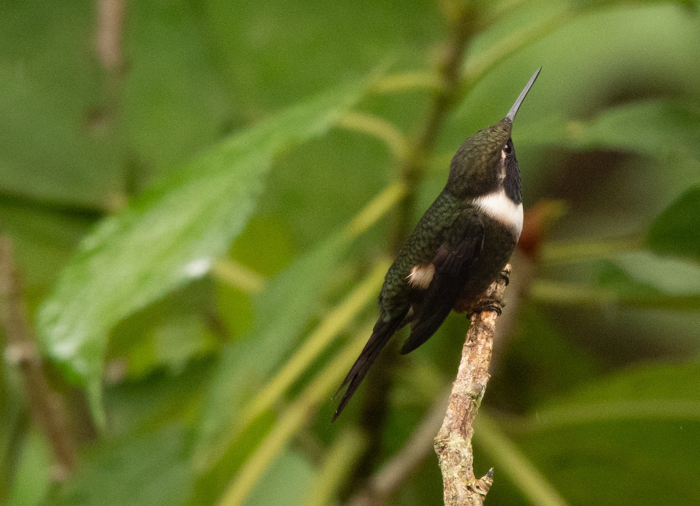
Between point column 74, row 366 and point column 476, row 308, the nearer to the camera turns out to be point column 476, row 308.
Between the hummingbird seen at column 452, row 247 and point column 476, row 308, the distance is 11 millimeters.
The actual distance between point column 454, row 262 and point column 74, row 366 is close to 117 millimeters.
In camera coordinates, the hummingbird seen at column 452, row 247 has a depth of 199 millimeters.
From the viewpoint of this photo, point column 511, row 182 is 199 millimeters away.
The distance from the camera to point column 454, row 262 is 199 millimeters.
